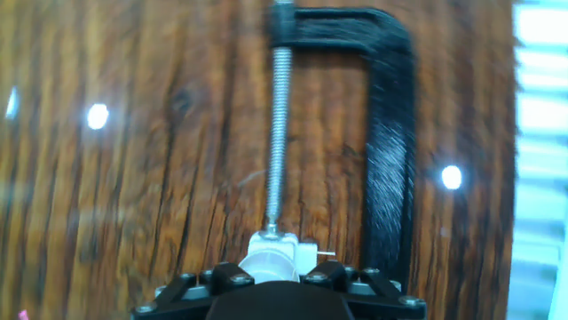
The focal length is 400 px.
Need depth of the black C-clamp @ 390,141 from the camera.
367 mm
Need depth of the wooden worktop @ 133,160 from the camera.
392 mm
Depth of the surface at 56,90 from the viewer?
397 mm
